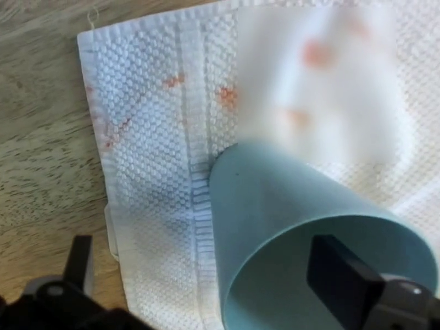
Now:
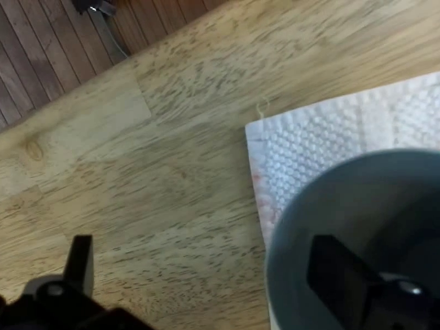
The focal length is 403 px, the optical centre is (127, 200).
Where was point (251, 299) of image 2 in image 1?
[90, 208]
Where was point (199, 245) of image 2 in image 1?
[39, 158]
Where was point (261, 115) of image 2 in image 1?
[91, 25]
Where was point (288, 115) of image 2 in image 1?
[116, 28]
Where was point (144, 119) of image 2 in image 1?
out of view
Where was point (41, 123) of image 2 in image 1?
out of view
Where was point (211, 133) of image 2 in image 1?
[44, 41]
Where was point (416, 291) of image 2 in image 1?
on the gripper
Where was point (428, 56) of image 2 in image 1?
out of view
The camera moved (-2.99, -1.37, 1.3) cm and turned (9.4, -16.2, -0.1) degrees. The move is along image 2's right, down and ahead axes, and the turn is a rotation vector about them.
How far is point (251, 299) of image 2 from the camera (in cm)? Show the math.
Same point in image 1: (90, 208)
Lens distortion: small
With the camera's turn undone = (90, 208) rotated by (-9.4, 16.2, 0.1) degrees = (206, 276)
Shift in x = 206 - 251 = -45 px
Pixels from centre = 206 - 127 = 79 px
Depth = (focal length * move right - pixels from centre * move ahead) / shift = (403 * (-2.99) - 79 * 1.3) / (-45) = (-1204.97 - 102.7) / (-45) = -1307.67 / (-45) = 29.1 cm
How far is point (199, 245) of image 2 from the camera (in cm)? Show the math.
Same point in image 1: (39, 158)
Lens distortion: small
With the camera's turn undone = (39, 158) rotated by (-9.4, 16.2, 0.1) degrees = (155, 225)
Shift in x = 155 - 199 = -44 px
Pixels from centre = 155 - 127 = 28 px
Depth = (focal length * move right - pixels from centre * move ahead) / shift = (403 * (-2.99) - 28 * 1.3) / (-44) = (-1204.97 - 36.4) / (-44) = -1241.37 / (-44) = 28.2 cm
